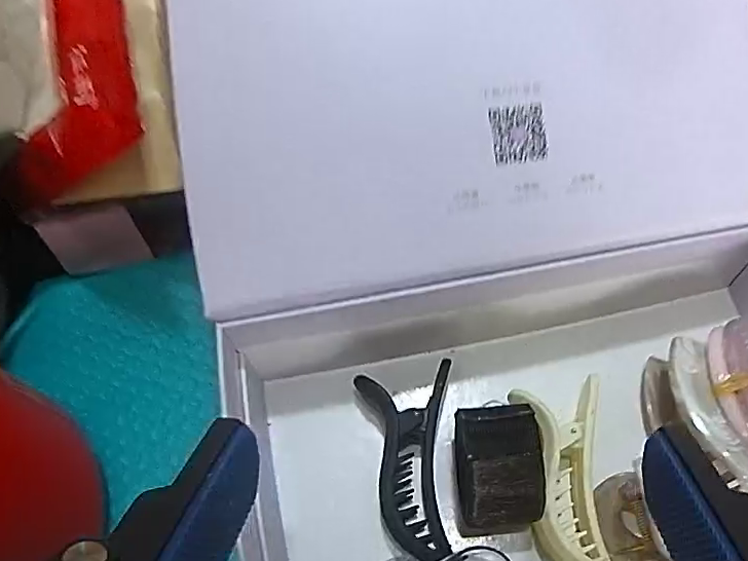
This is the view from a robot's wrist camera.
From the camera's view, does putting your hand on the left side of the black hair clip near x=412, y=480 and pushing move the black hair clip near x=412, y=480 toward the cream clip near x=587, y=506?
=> Yes
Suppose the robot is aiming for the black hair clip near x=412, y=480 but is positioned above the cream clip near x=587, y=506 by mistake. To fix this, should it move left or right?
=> Left
